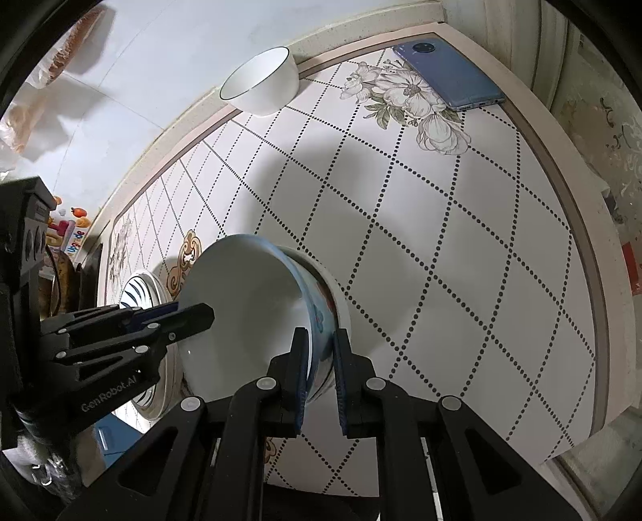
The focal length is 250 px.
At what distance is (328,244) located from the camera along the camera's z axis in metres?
0.208

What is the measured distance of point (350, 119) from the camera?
0.734 feet

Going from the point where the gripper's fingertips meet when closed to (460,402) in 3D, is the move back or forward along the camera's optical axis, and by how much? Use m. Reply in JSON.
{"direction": "back", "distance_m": 0.067}

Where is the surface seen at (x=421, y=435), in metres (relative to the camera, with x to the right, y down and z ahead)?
(0.033, 0.053, 0.062)

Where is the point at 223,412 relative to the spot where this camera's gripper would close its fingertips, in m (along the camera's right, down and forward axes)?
(-0.032, 0.009, -0.062)

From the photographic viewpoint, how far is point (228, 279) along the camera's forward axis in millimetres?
160

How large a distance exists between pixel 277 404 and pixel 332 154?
0.223 meters

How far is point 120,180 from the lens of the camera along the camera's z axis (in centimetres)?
43.8

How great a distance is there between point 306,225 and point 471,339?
16.7 centimetres

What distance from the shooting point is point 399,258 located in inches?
7.09

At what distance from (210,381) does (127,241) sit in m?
0.470

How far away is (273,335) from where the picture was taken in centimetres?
17.4

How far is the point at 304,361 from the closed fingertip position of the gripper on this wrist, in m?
0.035

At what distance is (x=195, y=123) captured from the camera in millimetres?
360

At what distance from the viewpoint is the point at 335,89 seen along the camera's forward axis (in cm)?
24.3

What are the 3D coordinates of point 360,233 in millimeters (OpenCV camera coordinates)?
(34, -32, 197)

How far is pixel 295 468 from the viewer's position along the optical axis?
17.8 cm

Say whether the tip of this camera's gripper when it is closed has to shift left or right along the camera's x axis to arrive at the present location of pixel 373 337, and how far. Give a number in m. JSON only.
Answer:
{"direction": "right", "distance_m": 0.040}

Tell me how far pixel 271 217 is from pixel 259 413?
0.205 meters

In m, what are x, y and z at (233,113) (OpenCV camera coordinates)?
(-0.140, -0.264, 0.327)

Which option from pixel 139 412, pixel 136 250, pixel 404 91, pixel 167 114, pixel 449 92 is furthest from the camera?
pixel 136 250

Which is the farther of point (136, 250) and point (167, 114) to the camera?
point (136, 250)

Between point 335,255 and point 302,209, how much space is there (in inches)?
2.32

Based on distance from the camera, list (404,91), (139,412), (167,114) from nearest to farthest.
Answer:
(404,91) → (139,412) → (167,114)

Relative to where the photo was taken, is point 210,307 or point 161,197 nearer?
point 210,307

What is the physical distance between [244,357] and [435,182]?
20.3cm
